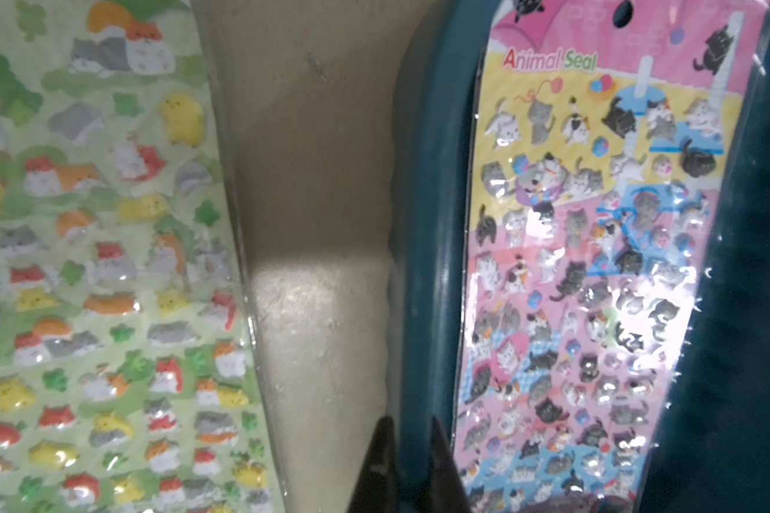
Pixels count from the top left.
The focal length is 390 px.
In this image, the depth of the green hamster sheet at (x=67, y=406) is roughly 4.7 inches.
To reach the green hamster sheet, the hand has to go left.
